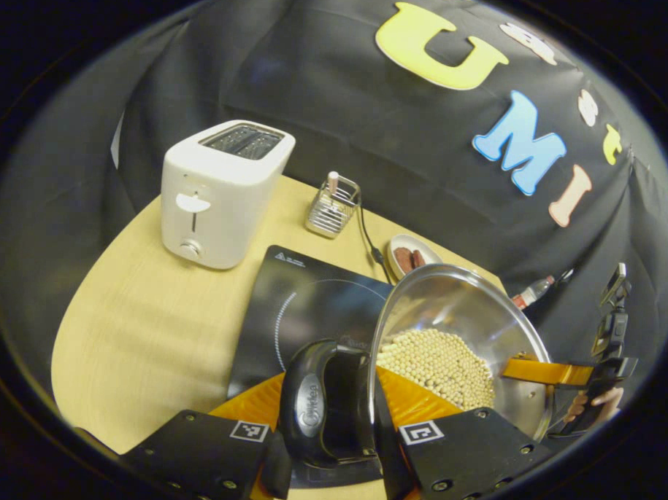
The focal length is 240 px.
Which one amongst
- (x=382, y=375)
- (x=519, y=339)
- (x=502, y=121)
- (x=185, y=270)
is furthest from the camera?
(x=502, y=121)

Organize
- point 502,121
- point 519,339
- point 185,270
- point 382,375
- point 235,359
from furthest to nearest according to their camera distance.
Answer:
point 502,121, point 185,270, point 519,339, point 235,359, point 382,375

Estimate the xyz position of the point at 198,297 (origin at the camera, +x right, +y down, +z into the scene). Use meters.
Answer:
(-0.176, 0.067, 0.260)

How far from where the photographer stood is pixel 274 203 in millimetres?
482

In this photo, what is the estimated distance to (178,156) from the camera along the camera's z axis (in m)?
0.18

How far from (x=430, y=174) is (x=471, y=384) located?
59.9cm

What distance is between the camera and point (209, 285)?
28.0cm

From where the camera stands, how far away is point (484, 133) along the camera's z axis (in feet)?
1.58

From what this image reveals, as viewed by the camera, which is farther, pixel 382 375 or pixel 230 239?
pixel 230 239

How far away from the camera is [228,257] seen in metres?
0.28

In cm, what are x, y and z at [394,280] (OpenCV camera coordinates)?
(12.8, 7.2, 47.9)

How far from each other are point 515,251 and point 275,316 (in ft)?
3.38

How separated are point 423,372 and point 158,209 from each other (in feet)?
1.53

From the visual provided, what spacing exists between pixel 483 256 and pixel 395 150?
635mm

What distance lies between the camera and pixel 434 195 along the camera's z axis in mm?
649

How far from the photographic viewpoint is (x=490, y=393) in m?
0.18

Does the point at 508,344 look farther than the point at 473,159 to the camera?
No

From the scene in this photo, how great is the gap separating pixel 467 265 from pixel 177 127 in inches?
42.58

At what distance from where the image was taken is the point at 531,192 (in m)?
0.61

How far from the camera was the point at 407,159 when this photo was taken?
566 mm

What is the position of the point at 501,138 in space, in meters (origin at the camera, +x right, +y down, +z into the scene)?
(0.492, -0.385, 0.483)

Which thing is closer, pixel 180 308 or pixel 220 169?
pixel 220 169

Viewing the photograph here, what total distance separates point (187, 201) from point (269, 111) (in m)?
0.41
